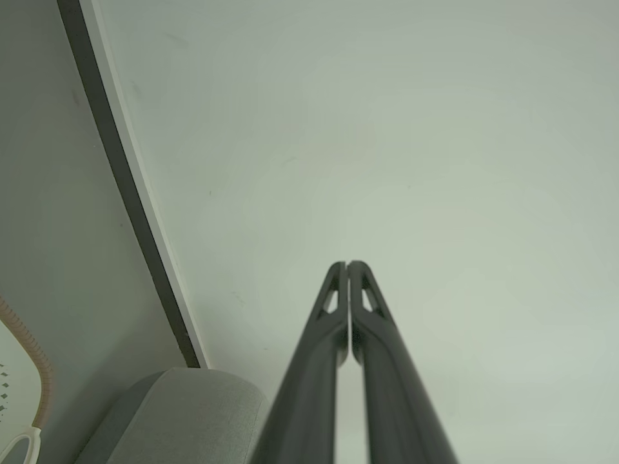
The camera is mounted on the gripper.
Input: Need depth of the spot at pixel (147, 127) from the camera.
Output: The spot at pixel (147, 127) sits about 63.7 cm away.
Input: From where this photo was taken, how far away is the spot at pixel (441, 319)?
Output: About 77.7 cm from the camera.
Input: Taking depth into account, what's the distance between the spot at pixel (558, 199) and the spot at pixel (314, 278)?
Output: ~55.4 cm
